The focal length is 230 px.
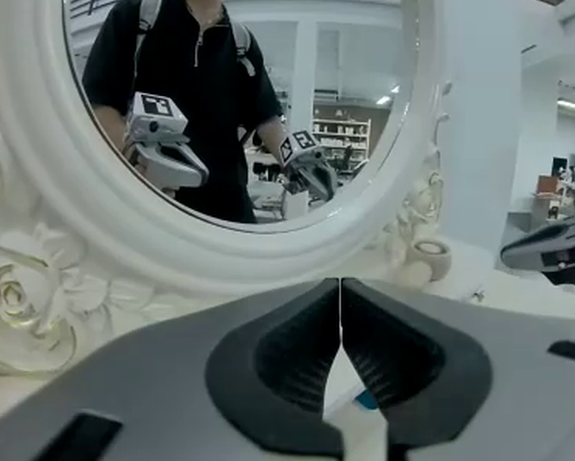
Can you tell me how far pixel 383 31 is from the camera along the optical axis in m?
1.806

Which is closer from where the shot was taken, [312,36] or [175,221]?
[175,221]

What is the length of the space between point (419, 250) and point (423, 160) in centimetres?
14.4

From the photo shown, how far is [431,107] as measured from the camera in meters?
0.287

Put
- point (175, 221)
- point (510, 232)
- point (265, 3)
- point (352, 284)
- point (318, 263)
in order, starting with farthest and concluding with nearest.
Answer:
point (510, 232) → point (265, 3) → point (318, 263) → point (175, 221) → point (352, 284)

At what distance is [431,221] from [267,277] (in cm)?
35.1

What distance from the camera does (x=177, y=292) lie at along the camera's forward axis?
0.633 feet

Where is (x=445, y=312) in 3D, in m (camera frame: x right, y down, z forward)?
(0.054, 0.033, 0.073)

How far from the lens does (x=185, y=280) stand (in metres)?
0.186

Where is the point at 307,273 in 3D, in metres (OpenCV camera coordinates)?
(0.021, 0.047, 0.257)

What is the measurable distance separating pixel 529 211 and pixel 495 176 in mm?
3778

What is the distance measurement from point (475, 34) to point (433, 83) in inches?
18.67

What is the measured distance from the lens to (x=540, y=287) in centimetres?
35.4

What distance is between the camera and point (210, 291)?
202mm

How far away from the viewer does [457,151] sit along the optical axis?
555 millimetres

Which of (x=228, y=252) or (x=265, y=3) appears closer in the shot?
(x=228, y=252)

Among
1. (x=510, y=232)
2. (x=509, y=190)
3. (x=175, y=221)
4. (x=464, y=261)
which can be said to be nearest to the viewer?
(x=175, y=221)

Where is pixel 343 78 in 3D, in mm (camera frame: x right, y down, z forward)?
(592, -1722, 2238)

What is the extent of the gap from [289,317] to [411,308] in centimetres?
4.4

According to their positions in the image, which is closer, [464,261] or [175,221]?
[175,221]

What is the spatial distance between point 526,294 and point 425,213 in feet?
1.065

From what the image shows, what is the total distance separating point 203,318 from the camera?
0.087 metres

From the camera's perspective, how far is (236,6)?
6.280ft
